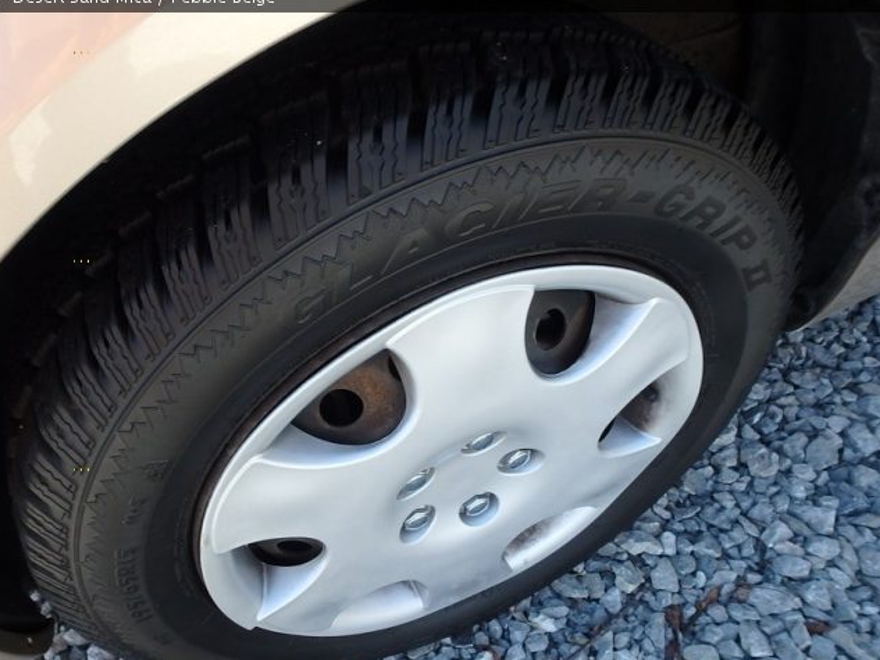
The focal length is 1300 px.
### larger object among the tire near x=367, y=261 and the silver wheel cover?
bigger is the tire

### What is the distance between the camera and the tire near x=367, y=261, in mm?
Depth: 855 mm.

